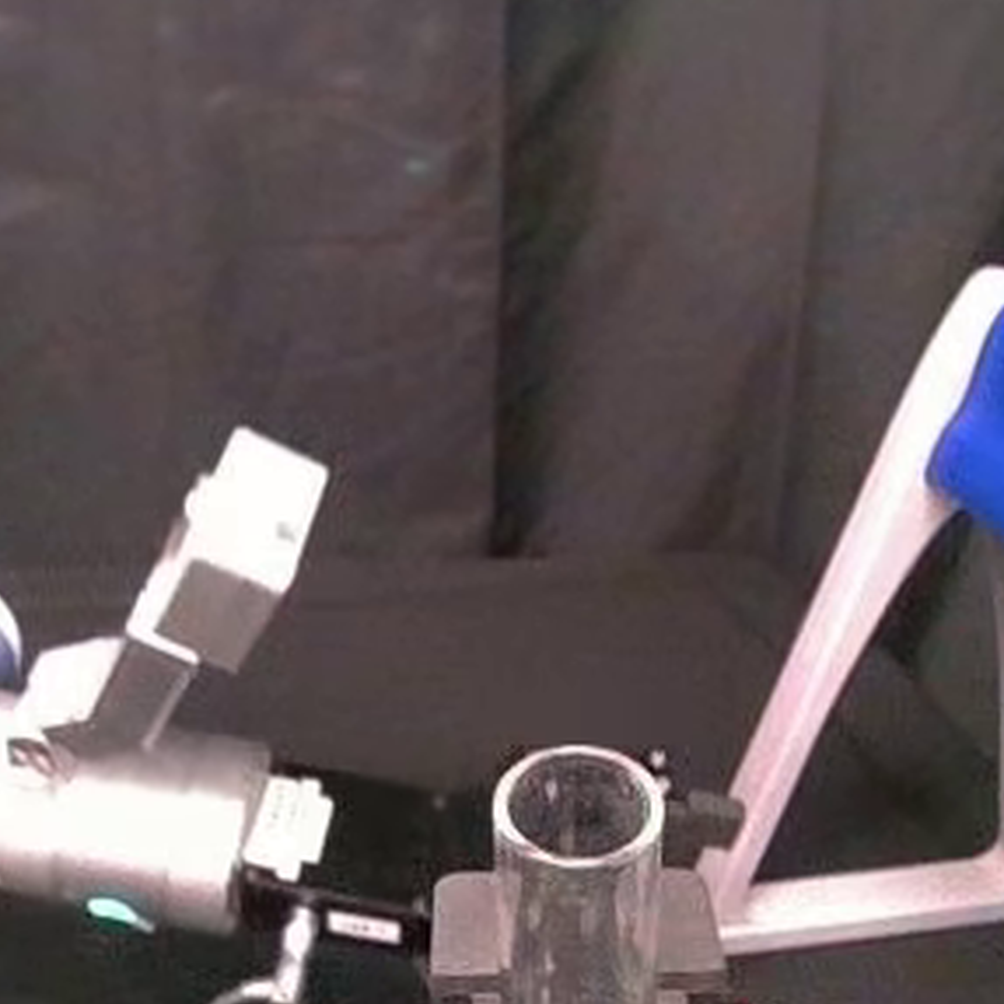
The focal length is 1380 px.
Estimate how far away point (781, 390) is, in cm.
86.1
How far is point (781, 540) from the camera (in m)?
0.905
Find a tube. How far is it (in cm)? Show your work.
Location: (575, 806)
Endpoints: (505, 970), (655, 970)
Size in pixels = 655 − 505 = 150 px
Physical size ≈ 1.5 cm
Distance = focal length × physical size / size in pixels = 1380 × 1.5 / 150 = 13.8 cm
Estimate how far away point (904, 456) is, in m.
0.482
